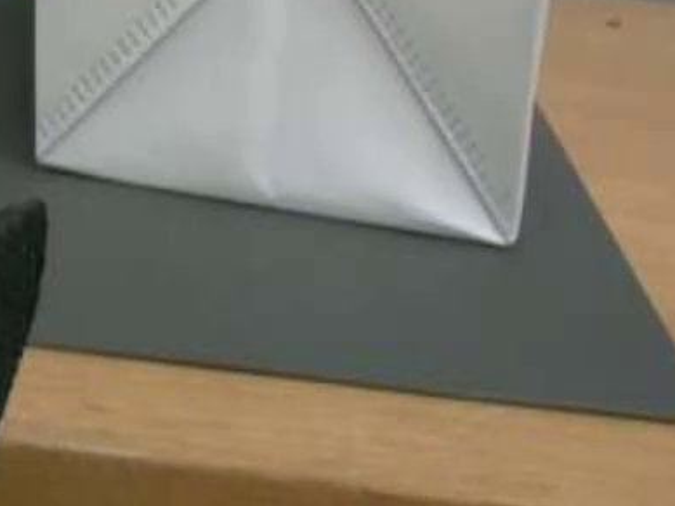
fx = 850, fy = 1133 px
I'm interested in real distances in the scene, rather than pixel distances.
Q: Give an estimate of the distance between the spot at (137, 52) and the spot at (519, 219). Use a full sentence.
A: A string stretched from the spot at (137, 52) to the spot at (519, 219) would measure 0.155m.
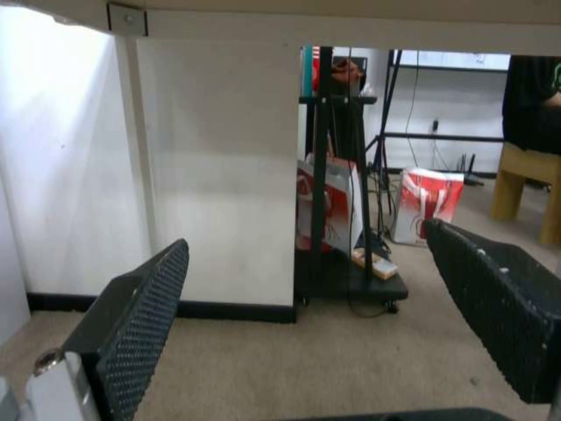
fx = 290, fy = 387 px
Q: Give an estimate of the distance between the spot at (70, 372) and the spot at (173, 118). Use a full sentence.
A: A string stretched from the spot at (70, 372) to the spot at (173, 118) would measure 0.838m.
